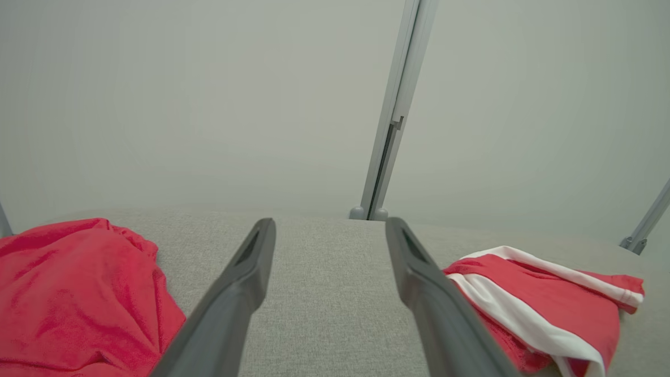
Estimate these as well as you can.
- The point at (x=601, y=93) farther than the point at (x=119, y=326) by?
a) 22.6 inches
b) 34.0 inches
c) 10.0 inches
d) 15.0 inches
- a
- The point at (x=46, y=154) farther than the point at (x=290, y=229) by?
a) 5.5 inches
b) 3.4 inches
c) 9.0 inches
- c
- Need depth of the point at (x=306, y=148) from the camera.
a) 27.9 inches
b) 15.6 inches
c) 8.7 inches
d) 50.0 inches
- a
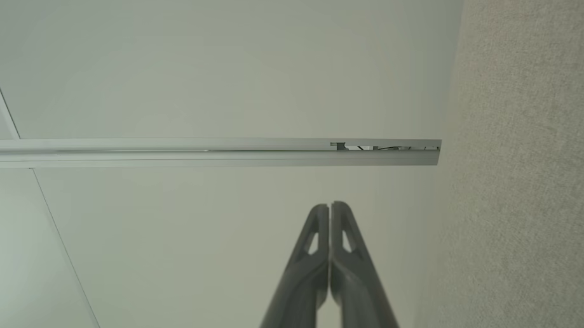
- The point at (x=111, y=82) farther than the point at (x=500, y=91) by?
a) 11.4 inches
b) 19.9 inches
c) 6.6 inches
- b
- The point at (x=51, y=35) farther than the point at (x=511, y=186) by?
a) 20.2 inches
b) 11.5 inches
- a
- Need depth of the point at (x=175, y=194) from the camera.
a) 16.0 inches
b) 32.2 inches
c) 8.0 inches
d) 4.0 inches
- b
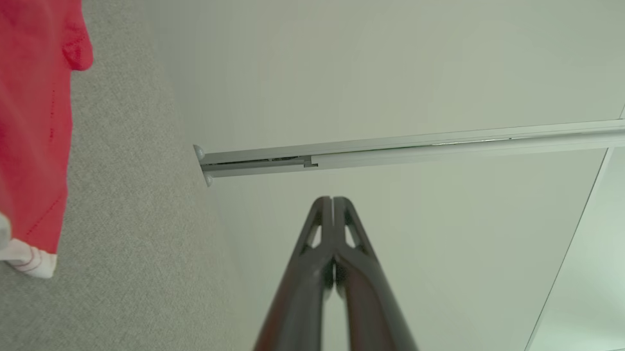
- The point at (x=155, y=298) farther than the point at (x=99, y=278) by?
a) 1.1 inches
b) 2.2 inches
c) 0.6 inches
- b
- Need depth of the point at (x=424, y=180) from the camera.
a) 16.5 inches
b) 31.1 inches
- b
